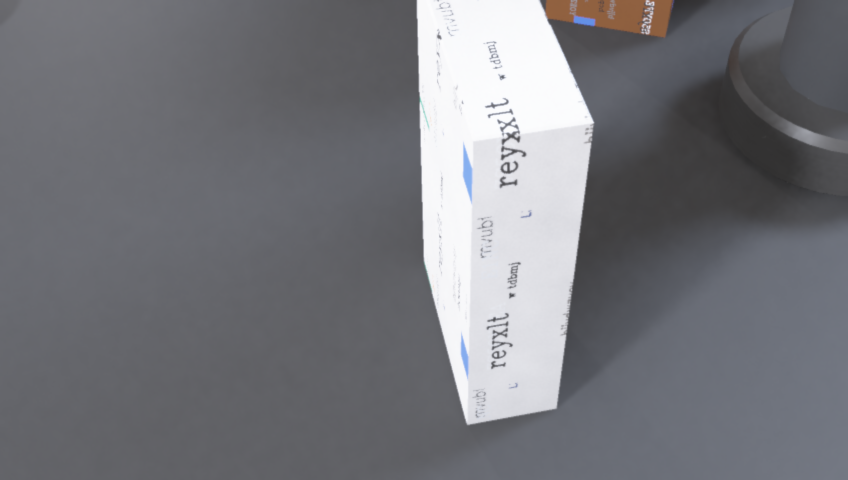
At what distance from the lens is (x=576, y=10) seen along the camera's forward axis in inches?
24.21

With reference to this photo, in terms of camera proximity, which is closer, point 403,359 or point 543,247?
point 543,247

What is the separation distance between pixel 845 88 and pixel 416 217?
20.5 centimetres

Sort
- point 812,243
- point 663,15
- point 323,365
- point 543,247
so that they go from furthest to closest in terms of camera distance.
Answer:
point 663,15
point 812,243
point 323,365
point 543,247

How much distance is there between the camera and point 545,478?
43.5cm

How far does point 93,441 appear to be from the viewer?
450 mm

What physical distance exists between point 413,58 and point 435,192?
7.46 inches

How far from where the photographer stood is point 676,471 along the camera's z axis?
436mm

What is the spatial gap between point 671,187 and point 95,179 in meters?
0.281

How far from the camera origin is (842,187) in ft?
1.714

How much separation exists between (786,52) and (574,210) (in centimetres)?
22.0

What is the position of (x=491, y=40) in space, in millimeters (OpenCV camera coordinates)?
(22, -65, 362)

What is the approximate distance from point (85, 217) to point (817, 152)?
343 mm

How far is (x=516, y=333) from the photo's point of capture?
0.411 meters

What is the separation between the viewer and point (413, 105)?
0.580m

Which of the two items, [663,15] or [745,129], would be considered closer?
[745,129]

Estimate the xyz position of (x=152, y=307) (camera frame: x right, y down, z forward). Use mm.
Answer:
(-120, 30, 495)

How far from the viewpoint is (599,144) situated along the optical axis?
1.831 ft

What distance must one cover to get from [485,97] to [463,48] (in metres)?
0.025

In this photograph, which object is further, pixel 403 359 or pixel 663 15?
pixel 663 15

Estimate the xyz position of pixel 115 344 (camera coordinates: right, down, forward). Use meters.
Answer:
(-0.133, 0.045, 0.482)

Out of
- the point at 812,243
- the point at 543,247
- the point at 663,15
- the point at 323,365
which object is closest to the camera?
the point at 543,247

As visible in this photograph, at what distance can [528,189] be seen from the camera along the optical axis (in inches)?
13.91
